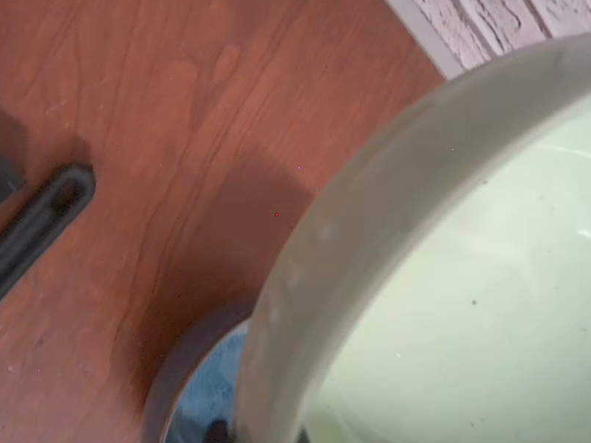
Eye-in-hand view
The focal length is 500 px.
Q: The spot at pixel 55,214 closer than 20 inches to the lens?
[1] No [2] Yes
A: 2
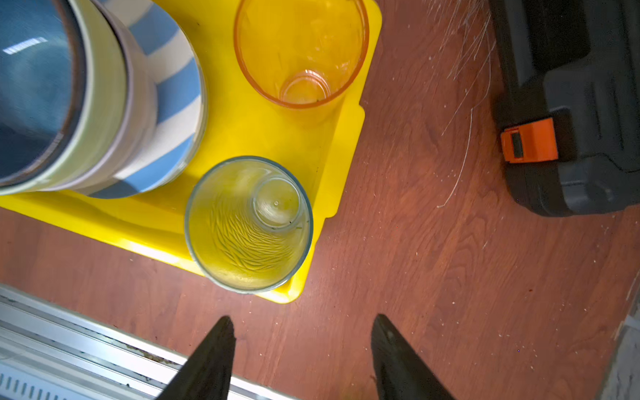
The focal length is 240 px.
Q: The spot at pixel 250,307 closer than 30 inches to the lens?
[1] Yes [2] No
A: 1
